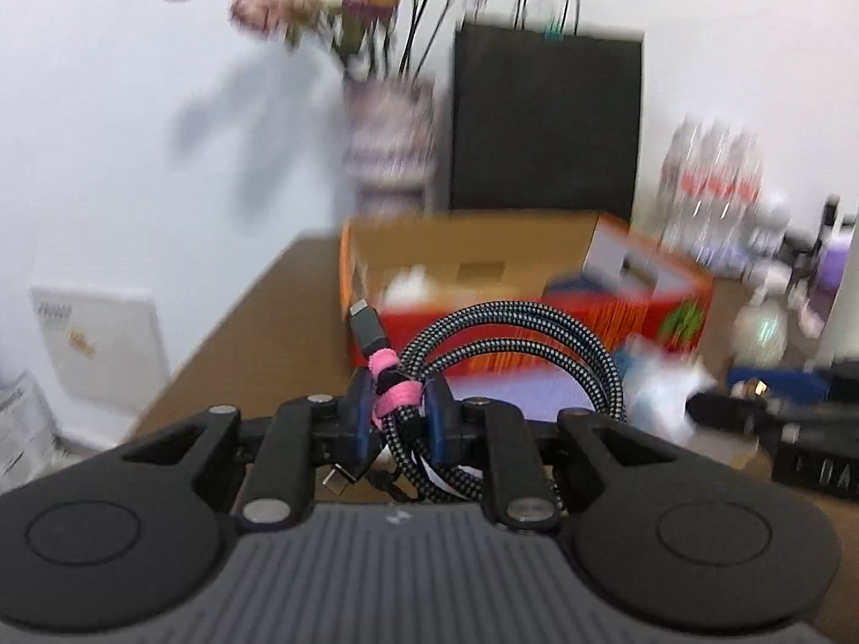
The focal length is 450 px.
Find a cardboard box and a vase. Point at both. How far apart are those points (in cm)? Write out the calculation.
Cardboard box: pixel (475, 258), depth ≈ 54.9 cm
Vase: pixel (388, 137), depth ≈ 55.7 cm
Offset across the image ≈ 18.6 cm
Depth offset = 55.7 - 54.9 = 0.8 cm
Total distance = √(offset across the image² + depth offset²) = √(18.6² + 0.8²) = 18.6 cm
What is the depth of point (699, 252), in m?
0.62
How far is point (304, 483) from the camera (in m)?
0.07
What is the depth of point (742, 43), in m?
0.55
